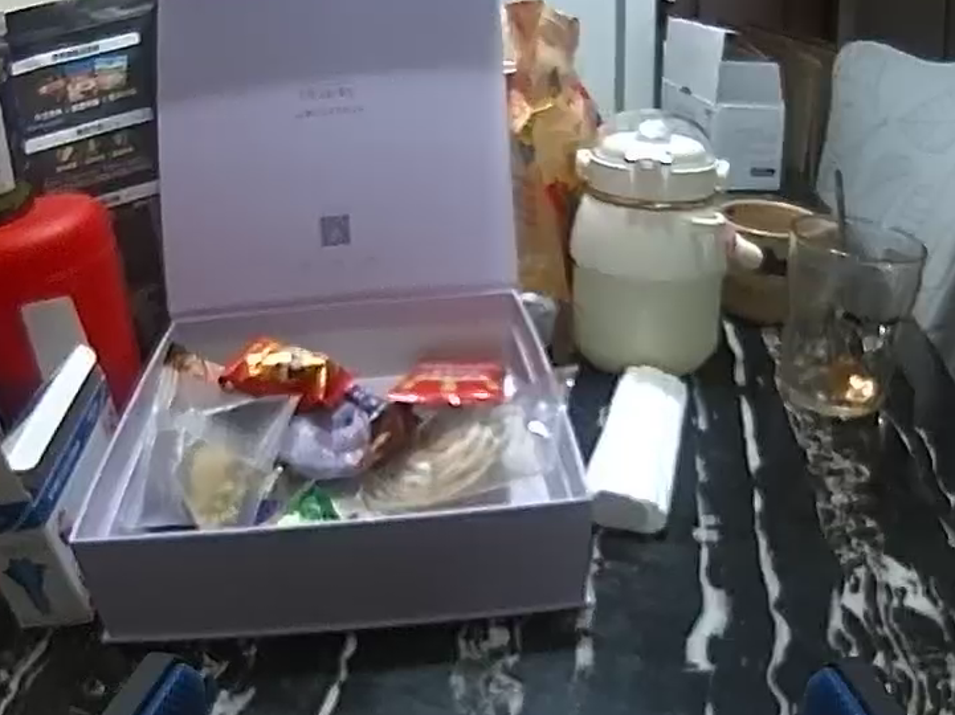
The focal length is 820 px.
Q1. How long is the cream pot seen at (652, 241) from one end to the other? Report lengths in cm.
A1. 15.9

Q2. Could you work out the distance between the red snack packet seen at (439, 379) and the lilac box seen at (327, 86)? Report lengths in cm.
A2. 20.7

